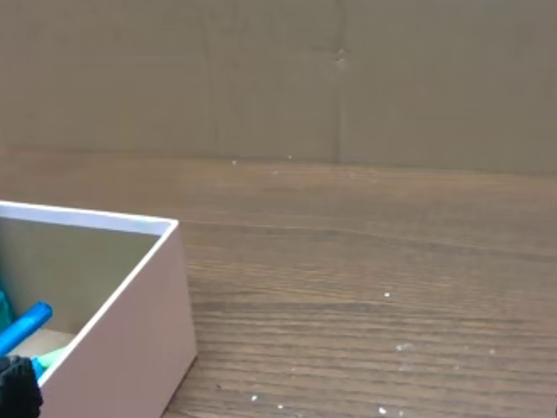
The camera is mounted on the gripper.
How far is the box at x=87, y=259 from my fingertips?
~28.3 cm.
